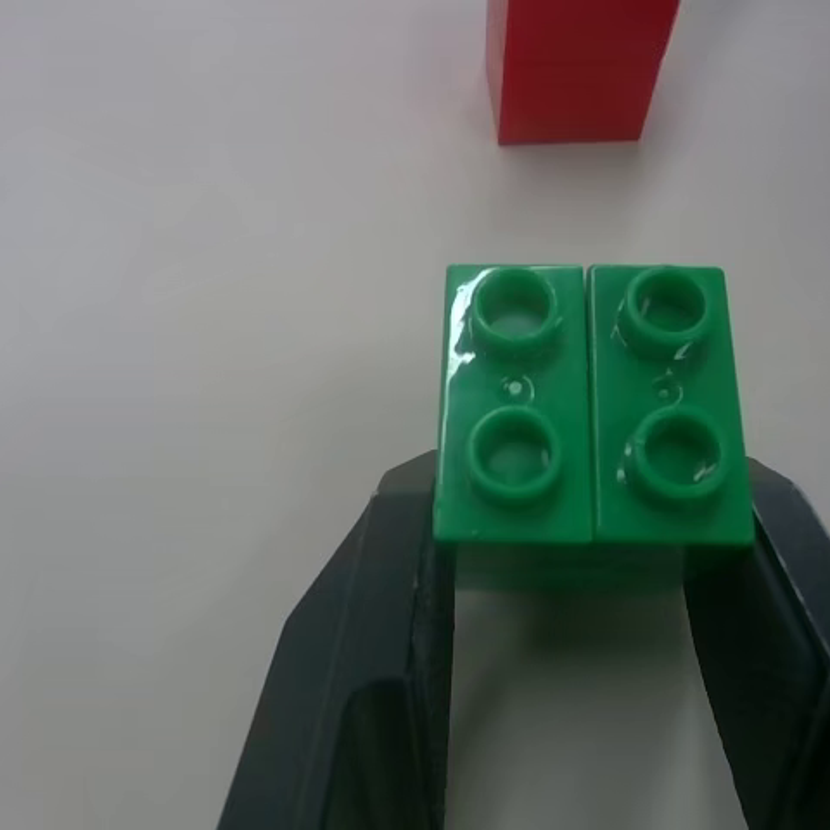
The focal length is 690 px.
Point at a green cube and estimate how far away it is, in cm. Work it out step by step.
Position in the image: (514, 379)
Opposite edges: (512, 267), (512, 542)
Size in the image = 542 - 267 = 275 px
True size ~ 3.1 cm
Distance = focal length * true size / size in the image = 690 * 3.1 / 275 = 7.8 cm
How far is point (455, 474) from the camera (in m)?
0.071
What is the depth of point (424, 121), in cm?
14.8
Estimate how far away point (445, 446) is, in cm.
7.2
